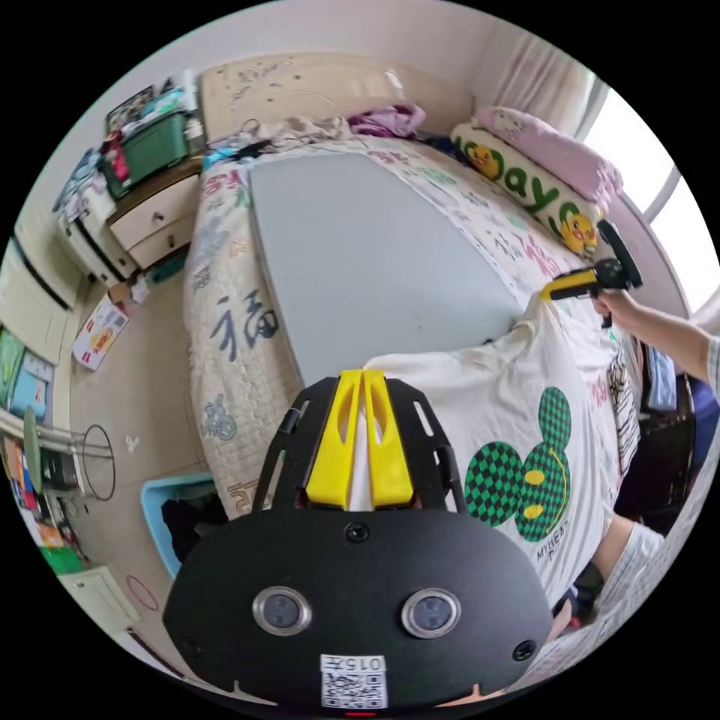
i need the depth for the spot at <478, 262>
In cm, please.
Roughly 42.3 centimetres.
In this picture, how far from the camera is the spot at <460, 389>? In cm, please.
29.5 centimetres from the camera.
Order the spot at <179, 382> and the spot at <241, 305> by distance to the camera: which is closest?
The nearer one is the spot at <241, 305>.
